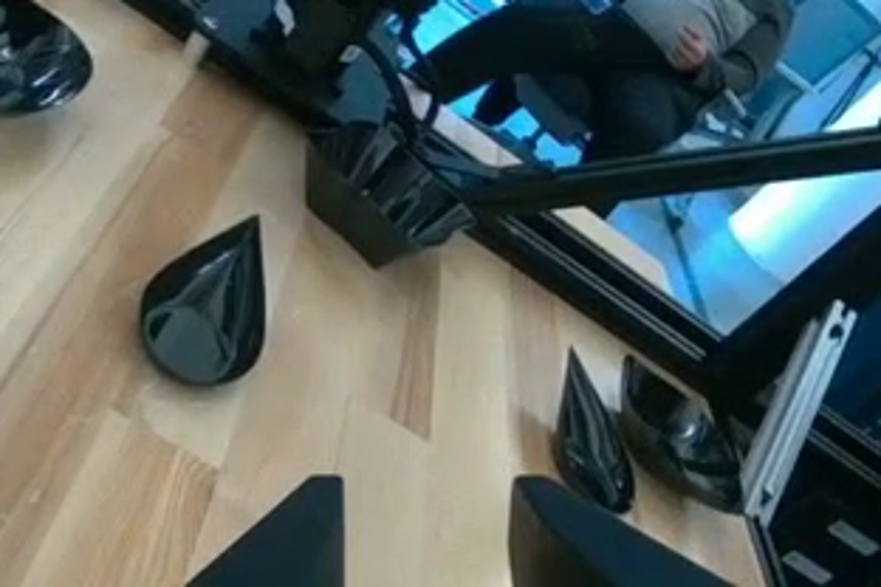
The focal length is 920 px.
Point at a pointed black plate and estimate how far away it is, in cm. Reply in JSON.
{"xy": [204, 294], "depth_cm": 35.3}
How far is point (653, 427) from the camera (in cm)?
50.8
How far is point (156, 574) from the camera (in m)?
0.28
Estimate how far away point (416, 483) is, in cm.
38.3
